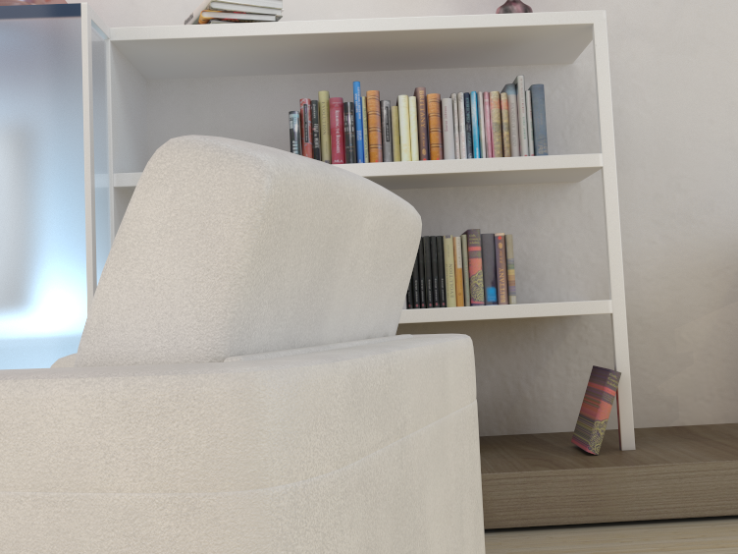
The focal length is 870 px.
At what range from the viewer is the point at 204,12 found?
280 centimetres

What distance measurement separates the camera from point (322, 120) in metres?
2.82

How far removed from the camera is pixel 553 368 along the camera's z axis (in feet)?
10.4

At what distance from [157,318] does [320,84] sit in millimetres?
2336

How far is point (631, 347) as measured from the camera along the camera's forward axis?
124 inches

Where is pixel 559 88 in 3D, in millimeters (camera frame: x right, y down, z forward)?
(711, -700, 3202)

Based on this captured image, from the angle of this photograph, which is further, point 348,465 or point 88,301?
point 88,301

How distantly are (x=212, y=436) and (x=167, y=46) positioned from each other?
88.4 inches

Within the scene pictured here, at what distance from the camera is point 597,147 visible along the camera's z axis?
3.19m

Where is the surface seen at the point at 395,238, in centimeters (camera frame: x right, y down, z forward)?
(4, -6, 140)

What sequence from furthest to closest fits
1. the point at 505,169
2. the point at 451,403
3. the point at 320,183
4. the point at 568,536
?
the point at 505,169 > the point at 568,536 > the point at 451,403 > the point at 320,183

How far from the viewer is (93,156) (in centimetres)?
253

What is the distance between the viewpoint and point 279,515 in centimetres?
83

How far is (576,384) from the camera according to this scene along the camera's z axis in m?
3.16

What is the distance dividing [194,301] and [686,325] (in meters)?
2.59

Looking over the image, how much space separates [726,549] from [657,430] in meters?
0.93

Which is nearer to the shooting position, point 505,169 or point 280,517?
point 280,517

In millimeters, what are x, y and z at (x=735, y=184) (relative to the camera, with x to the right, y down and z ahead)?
(1362, -344, 3188)

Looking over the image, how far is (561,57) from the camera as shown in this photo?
3.12 meters

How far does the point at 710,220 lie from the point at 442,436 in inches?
89.4

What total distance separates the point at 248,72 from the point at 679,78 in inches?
63.0

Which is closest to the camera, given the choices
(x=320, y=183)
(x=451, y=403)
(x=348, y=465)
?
(x=348, y=465)

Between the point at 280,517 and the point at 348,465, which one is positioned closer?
the point at 280,517
